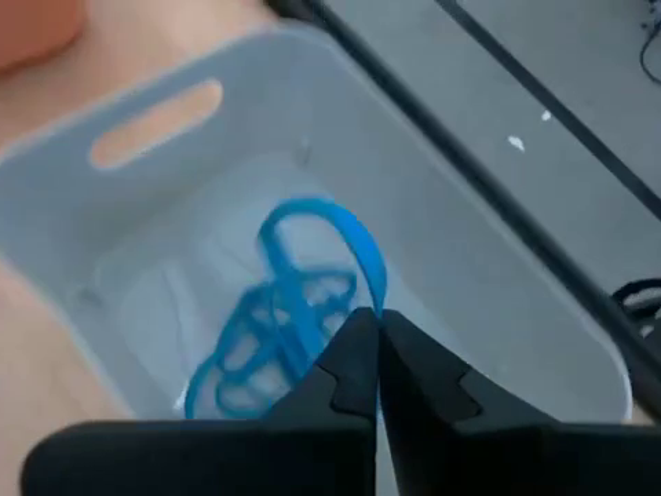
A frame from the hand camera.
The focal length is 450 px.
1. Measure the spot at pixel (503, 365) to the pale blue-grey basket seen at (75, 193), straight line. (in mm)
Approximately 194 mm.
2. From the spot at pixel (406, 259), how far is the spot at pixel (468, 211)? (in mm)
Approximately 57 mm.
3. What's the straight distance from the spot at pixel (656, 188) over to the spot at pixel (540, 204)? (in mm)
Approximately 449 mm.
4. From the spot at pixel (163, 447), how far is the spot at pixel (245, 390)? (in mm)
Approximately 176 mm.
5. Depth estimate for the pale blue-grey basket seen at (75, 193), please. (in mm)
Approximately 172 mm.
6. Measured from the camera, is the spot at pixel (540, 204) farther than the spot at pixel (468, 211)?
Yes.
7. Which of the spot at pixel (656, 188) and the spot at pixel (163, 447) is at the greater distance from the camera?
The spot at pixel (656, 188).
